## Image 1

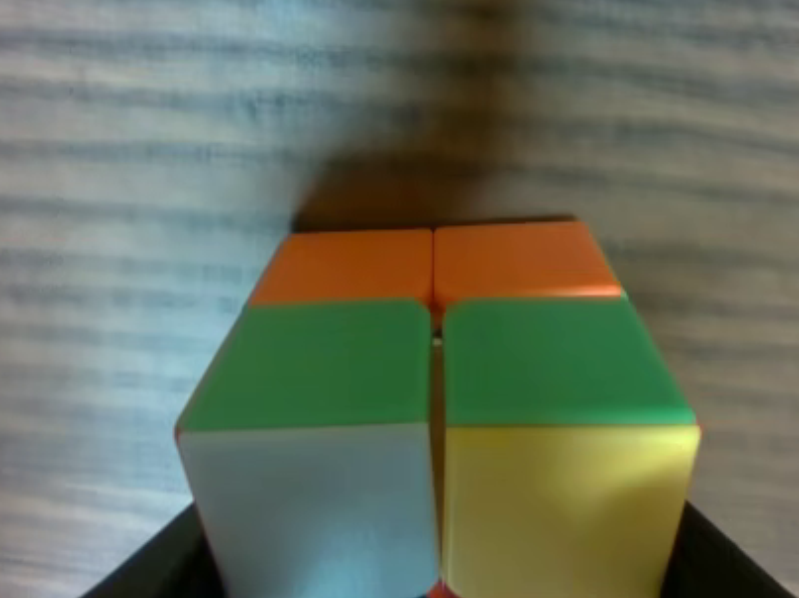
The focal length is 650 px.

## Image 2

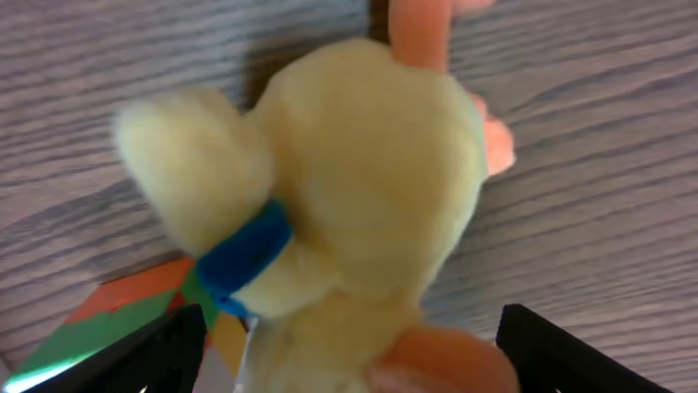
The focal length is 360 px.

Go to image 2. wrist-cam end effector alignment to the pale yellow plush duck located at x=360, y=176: 4 millimeters to the right; 35 millimeters up.
